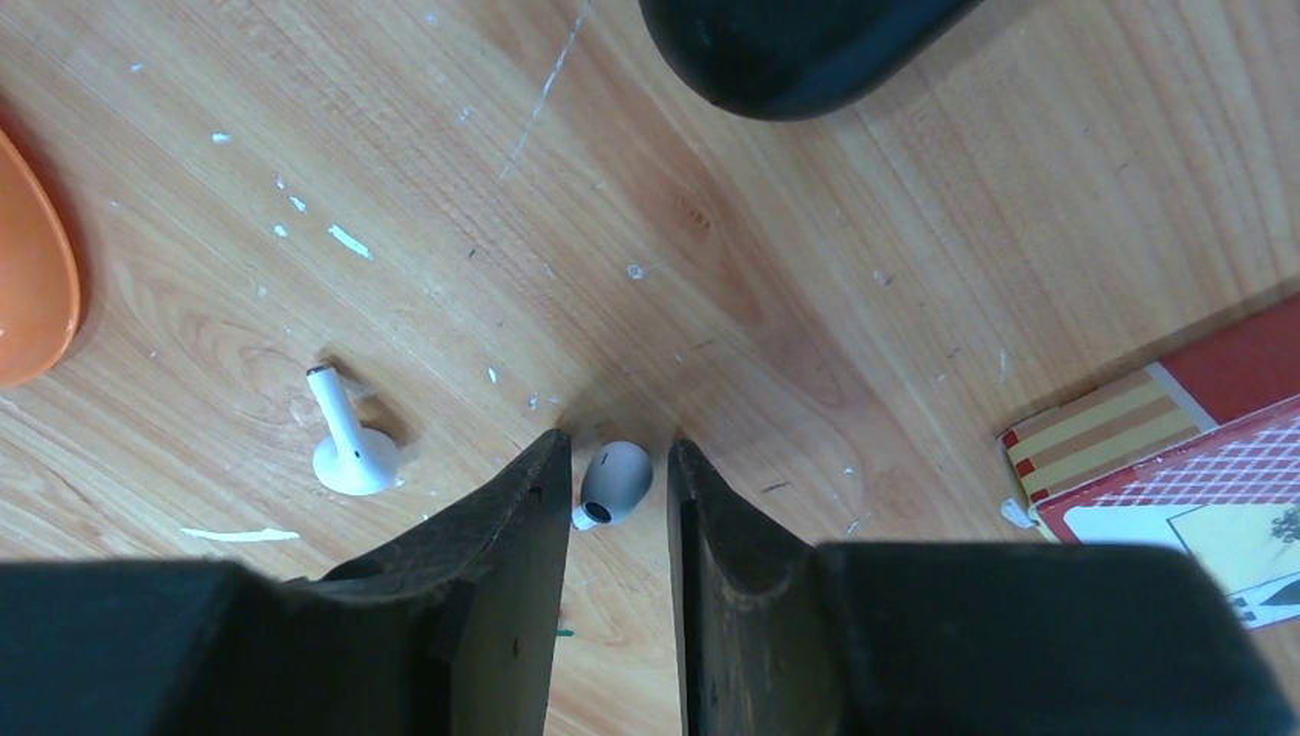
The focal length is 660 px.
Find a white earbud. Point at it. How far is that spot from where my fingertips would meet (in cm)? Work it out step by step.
Where the fingertips would meet: pixel (616, 444), depth ≈ 14.9 cm
White earbud: pixel (620, 471), depth ≈ 14.4 cm
Ahead = object depth - fingertip depth = 14.4 - 14.9 = -0.5 cm
Right of the fingertips ≈ 0.1 cm
Down from the fingertips ≈ 0.5 cm
Straight-line distance = √(ahead² + right² + down²) = √((-0.5)² + 0.1² + 0.5²) = 0.7 cm
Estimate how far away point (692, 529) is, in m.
0.093
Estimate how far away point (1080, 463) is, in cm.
12.4
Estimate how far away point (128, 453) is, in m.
0.164
